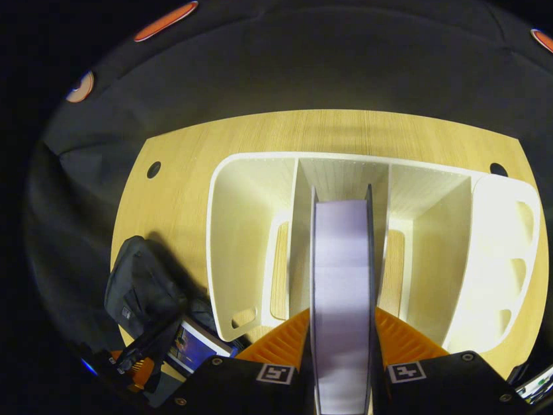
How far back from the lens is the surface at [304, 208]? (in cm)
21 centimetres
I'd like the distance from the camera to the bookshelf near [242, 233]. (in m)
0.28 metres
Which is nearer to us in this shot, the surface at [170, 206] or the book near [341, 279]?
The book near [341, 279]
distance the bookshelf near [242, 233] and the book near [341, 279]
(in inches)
7 inches
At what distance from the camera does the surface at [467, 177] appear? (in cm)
13 centimetres
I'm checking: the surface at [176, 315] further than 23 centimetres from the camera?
Yes
